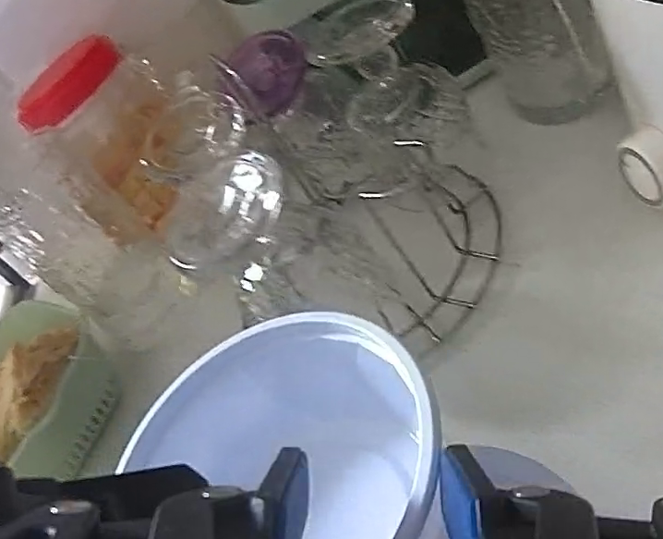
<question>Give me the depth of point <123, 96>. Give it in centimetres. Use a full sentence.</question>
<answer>In camera coordinates, point <123, 96> has a depth of 44.9 cm.</answer>
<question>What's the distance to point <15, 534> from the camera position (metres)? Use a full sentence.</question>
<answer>The estimated depth of point <15, 534> from the camera is 0.079 m.</answer>
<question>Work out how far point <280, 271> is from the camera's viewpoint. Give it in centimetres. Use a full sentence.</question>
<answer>Point <280, 271> has a depth from the camera of 30.0 cm.</answer>
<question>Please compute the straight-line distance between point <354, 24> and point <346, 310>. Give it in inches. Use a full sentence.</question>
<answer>The distance of point <354, 24> from point <346, 310> is about 5.7 in.</answer>
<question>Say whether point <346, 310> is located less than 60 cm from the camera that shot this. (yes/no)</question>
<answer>yes</answer>
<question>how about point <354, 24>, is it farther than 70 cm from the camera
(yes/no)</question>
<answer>no</answer>
